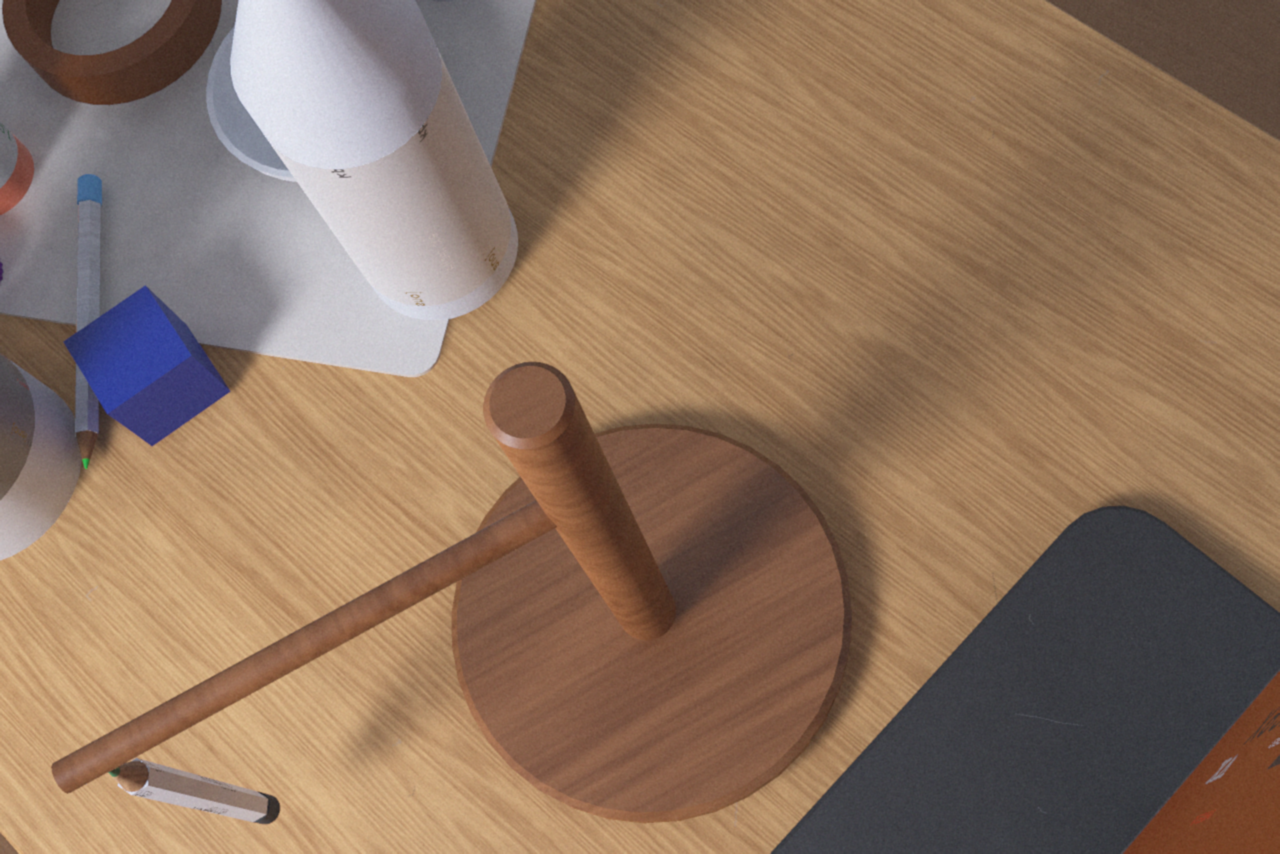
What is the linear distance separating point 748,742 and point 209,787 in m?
0.194

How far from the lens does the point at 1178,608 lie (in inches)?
21.41

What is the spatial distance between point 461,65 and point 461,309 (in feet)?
0.419

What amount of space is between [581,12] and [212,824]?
39.4 cm

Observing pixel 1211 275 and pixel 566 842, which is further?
pixel 1211 275

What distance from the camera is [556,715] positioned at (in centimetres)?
55.7

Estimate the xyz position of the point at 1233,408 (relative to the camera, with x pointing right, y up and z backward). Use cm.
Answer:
(23.6, 0.7, -57.7)

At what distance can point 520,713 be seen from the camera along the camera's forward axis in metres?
0.559

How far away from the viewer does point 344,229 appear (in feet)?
1.845

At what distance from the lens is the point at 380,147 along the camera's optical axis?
50.6 centimetres

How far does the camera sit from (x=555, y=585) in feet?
1.884

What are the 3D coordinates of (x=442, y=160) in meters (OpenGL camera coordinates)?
(-0.073, 0.099, -0.537)

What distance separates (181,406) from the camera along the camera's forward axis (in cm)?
62.1

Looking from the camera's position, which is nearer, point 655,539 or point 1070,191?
point 655,539

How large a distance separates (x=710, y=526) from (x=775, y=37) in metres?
0.237

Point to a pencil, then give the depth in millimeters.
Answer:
[195, 791], 469 millimeters

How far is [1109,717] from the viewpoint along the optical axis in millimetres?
534

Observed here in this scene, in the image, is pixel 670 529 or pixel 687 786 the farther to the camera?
pixel 670 529
